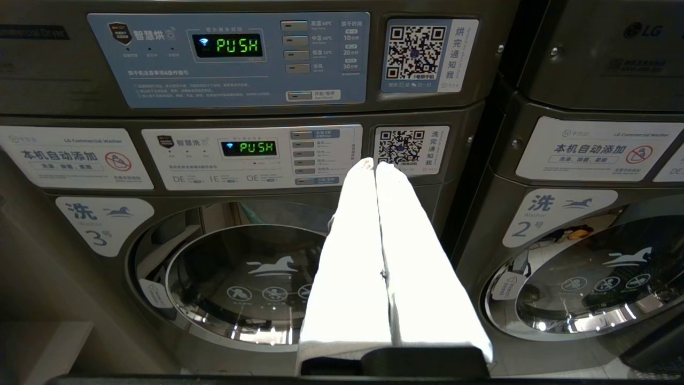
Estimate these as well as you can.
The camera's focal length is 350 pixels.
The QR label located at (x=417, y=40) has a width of 6.3 centimeters.
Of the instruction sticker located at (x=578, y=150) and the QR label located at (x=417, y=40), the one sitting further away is the instruction sticker.
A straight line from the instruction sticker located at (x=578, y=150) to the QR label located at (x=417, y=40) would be 30.4 centimeters long.
